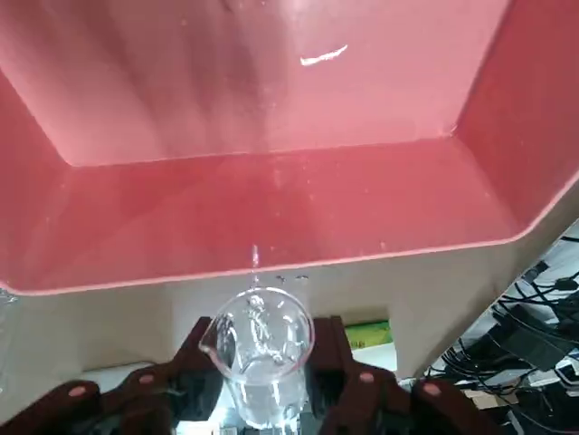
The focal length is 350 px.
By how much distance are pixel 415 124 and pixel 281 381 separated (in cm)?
22.3

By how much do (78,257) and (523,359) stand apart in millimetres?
820

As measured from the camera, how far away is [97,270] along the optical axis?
213 mm

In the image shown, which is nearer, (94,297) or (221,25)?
(221,25)

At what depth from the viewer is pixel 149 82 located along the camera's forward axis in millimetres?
215

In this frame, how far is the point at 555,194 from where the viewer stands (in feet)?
0.646

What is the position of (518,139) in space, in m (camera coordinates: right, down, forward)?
(0.143, -0.052, 0.218)

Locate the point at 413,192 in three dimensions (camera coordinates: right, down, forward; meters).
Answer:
(0.088, -0.021, 0.253)

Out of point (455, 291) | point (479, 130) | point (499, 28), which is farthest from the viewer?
point (455, 291)

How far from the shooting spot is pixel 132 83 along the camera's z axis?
0.705 feet

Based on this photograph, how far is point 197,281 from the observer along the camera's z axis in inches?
16.43

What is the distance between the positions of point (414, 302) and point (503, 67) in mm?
411

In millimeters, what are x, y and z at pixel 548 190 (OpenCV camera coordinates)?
(149, -18, 201)

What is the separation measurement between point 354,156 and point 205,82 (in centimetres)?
12.2

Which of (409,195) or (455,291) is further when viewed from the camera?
(455,291)

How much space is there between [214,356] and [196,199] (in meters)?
0.150

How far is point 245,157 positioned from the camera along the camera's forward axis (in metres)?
0.270

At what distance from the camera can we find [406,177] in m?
0.261

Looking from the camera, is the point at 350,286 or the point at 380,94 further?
the point at 350,286

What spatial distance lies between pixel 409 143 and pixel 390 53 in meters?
0.080

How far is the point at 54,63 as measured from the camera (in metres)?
0.200

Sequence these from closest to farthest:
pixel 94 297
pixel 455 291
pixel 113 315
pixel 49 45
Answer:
pixel 49 45, pixel 94 297, pixel 113 315, pixel 455 291

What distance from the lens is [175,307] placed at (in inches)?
18.24
